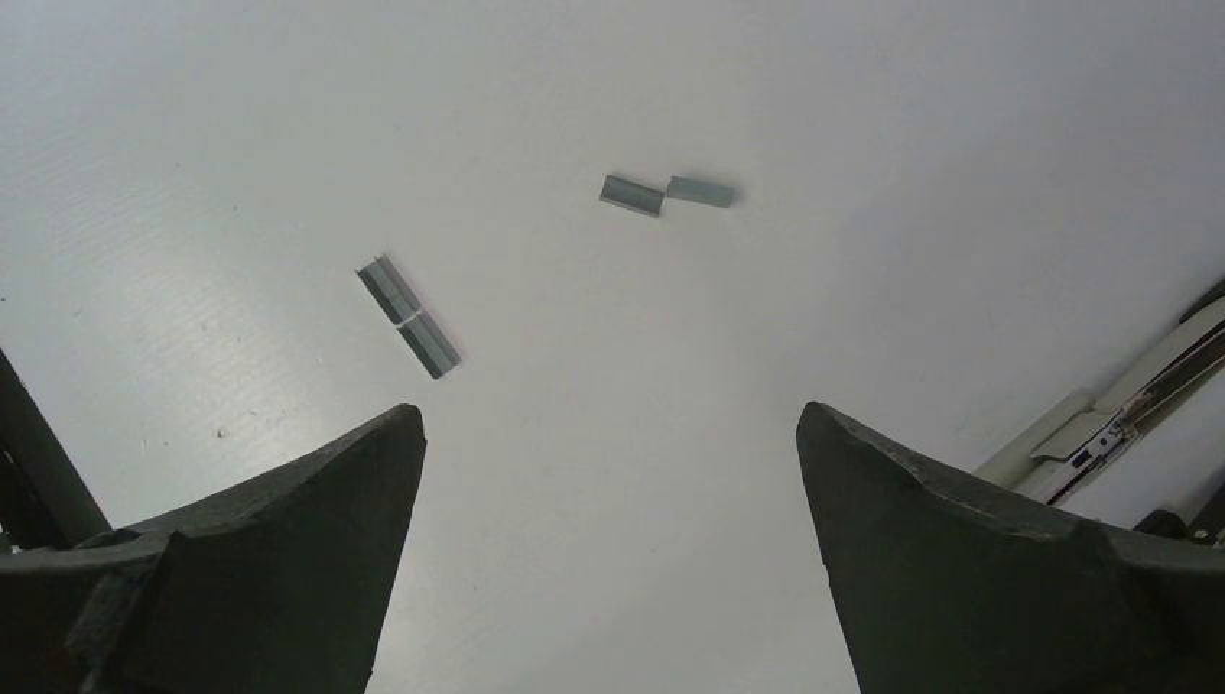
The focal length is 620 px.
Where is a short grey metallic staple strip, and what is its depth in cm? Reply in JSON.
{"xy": [632, 195], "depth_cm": 33.8}
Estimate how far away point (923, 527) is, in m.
0.090
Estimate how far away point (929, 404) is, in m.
0.345
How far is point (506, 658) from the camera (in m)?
0.323
